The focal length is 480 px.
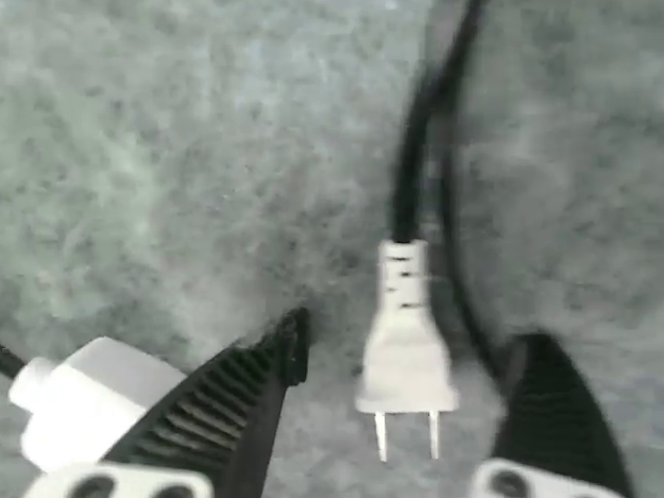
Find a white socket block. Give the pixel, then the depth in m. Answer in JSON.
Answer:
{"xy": [84, 411], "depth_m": 0.105}

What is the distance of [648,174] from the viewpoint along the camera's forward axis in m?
0.099

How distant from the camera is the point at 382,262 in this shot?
0.105 metres

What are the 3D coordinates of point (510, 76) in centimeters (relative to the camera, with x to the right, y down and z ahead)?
(3.5, -3.4, 9.5)

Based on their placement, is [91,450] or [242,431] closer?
[242,431]

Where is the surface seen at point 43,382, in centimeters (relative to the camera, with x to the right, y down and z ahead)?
(-6.5, 3.0, 11.0)

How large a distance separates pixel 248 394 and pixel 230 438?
11 millimetres

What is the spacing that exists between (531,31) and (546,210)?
3.6 cm

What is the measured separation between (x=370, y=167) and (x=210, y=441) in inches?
2.38

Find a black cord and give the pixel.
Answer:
(419, 151)

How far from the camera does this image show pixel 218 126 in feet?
0.330

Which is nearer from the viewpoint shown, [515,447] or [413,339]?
[515,447]

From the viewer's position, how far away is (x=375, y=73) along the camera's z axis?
0.096 m

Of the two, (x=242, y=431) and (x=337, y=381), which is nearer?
(x=242, y=431)

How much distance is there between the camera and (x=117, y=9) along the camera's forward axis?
0.315 ft

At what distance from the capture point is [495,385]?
114mm

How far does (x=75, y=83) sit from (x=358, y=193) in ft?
0.205

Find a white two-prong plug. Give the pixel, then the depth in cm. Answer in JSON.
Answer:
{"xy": [407, 347], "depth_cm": 10.5}

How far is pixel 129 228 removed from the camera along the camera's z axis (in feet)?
0.355

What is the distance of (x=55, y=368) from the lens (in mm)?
109
